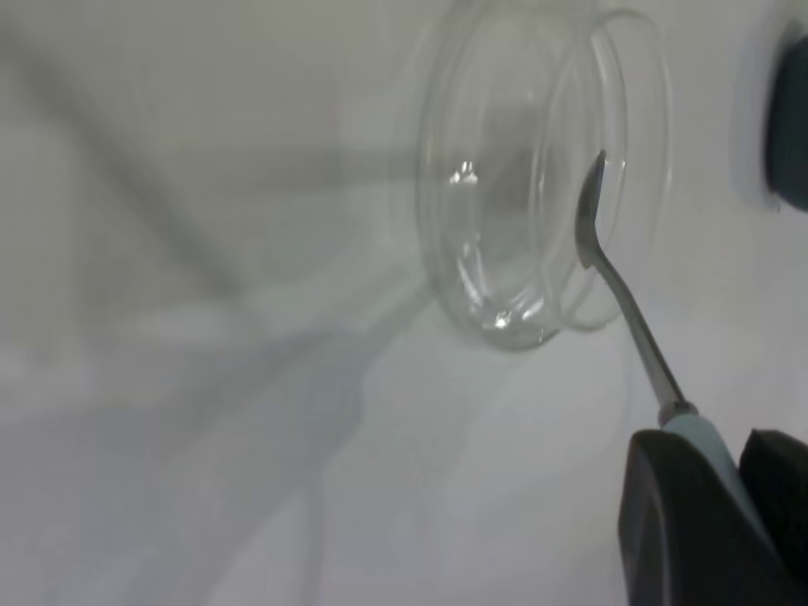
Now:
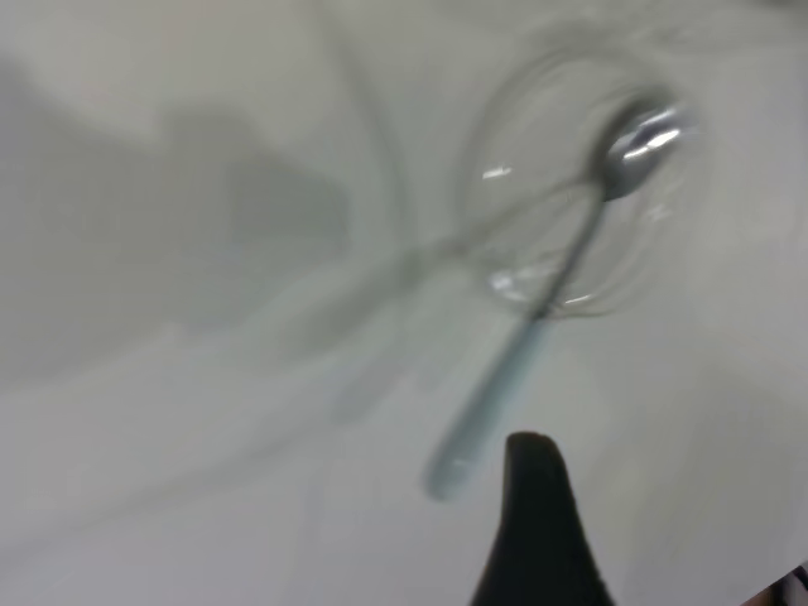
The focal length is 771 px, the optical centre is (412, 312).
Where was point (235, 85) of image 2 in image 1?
out of view
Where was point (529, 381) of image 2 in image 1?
[513, 401]
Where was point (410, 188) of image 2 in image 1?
[429, 92]
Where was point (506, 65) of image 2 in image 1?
out of view
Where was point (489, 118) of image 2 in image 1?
[507, 26]
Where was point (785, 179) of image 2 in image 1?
[700, 200]
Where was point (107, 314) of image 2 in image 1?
[9, 173]
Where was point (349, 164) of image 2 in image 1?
[370, 28]
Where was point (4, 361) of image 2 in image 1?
out of view
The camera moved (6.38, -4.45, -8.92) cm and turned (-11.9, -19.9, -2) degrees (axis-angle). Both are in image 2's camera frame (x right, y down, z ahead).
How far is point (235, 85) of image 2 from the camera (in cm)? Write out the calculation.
Match in image 1: out of view, so can't triangulate
Estimated depth: about 19.8 cm
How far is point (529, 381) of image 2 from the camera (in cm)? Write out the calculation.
Match in image 1: (513, 401)
Lens distortion: small
Corrected for the turn = (513, 401) rotated by (11.9, 19.9, 2) degrees = (810, 249)
Shift in x = 810 - 529 = 281 px
Pixels from centre = 810 - 412 = 398 px
Depth = (focal length * move right - pixels from centre * move ahead) / shift = (771 * 6.38 - 398 * (-8.92)) / 281 = (4918.98 - (-3550.16)) / 281 = 8469.14 / 281 = 30.1 cm
